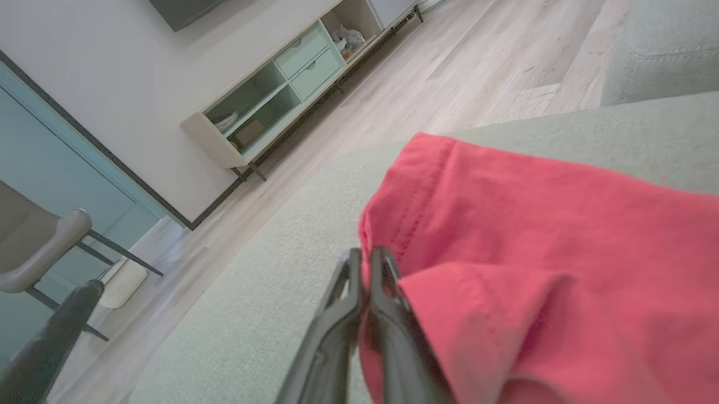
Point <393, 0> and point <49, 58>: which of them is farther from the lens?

Point <393, 0>

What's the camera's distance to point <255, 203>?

5.9 feet

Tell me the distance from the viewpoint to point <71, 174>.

7.8 feet

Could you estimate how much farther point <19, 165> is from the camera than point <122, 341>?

2.1 feet

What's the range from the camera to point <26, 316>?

6.3 feet

